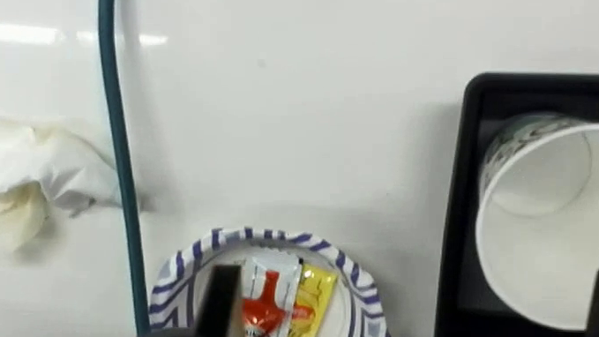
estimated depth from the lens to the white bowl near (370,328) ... 39.1 cm
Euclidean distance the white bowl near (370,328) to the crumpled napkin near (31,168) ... 22.0 cm
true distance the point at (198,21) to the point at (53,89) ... 10.0 cm
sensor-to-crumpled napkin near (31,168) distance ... 36.7 cm
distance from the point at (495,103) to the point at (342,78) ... 8.7 cm
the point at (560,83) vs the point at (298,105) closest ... the point at (560,83)
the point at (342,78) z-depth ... 37.6 cm
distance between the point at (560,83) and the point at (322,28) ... 12.9 cm
